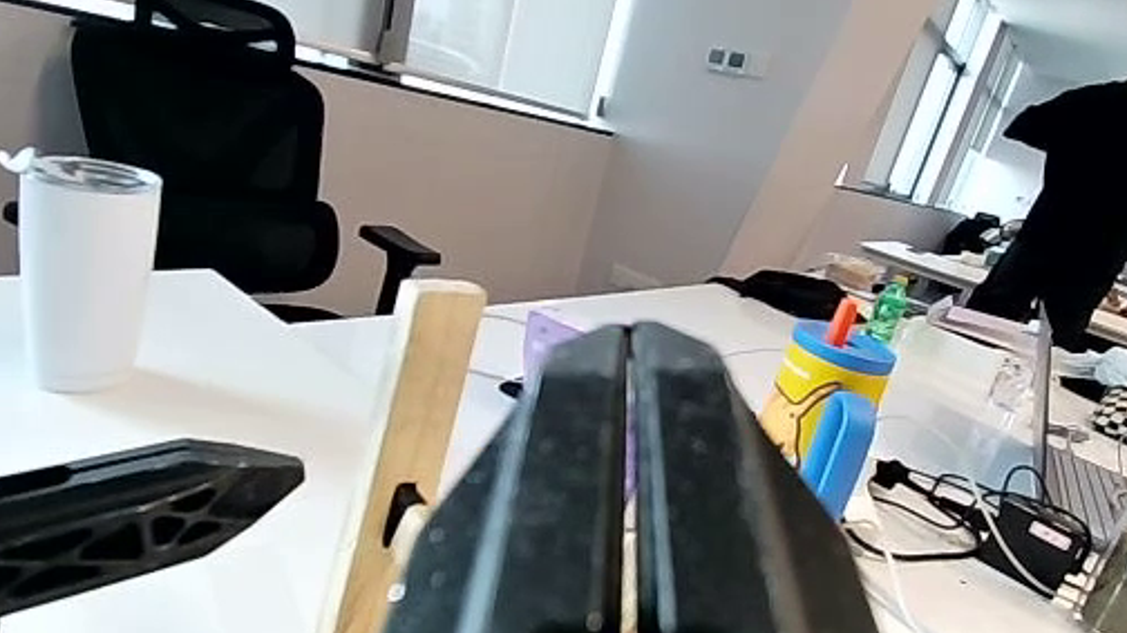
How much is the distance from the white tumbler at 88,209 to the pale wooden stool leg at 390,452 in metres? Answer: Around 0.415 meters, point to point.
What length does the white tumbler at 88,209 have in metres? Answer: Best guess, 0.179 meters.
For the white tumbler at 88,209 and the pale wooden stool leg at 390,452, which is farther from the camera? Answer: It's the white tumbler.
